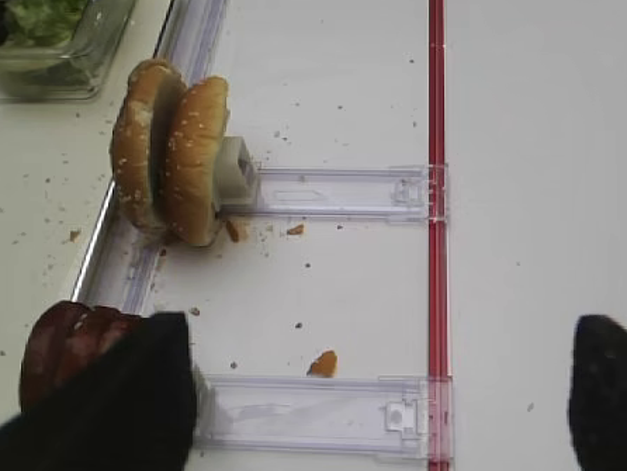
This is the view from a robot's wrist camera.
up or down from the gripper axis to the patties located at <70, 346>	down
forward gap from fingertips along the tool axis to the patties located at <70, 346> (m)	0.146
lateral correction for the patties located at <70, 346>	left
